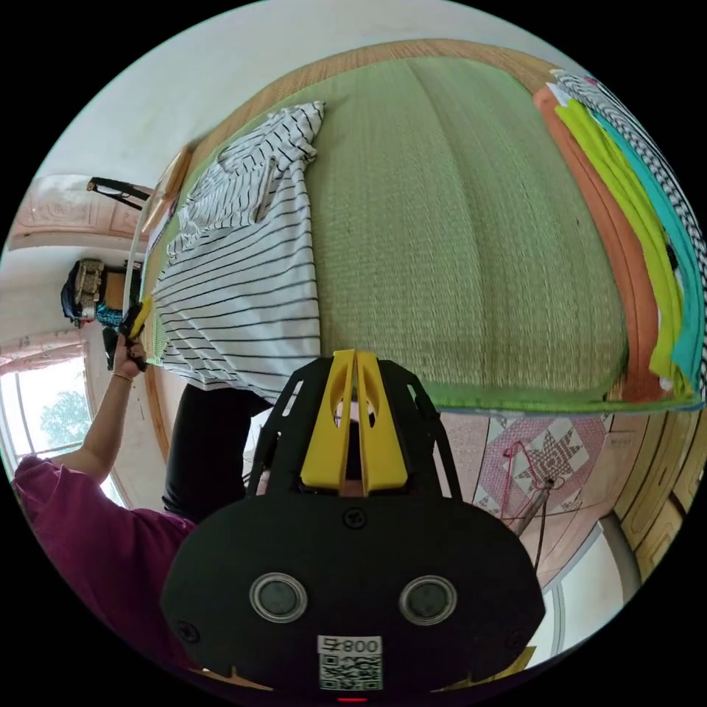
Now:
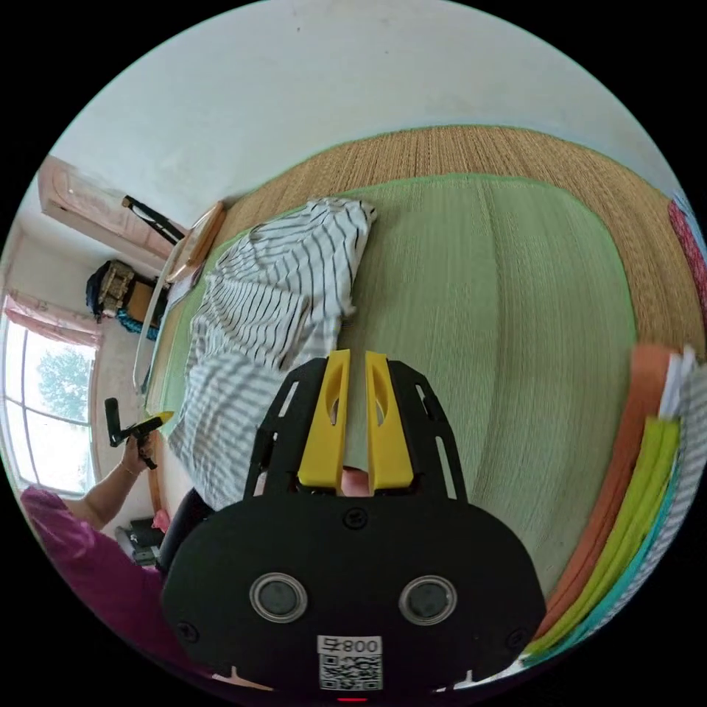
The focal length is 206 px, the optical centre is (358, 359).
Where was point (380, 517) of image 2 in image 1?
on the gripper
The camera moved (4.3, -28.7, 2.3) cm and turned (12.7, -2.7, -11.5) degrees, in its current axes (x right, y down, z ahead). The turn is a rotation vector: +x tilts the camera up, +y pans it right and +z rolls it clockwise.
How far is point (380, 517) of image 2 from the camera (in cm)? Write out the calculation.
In image 1: it moves with the camera, so can't triangulate
Depth ≈ 4.5 cm
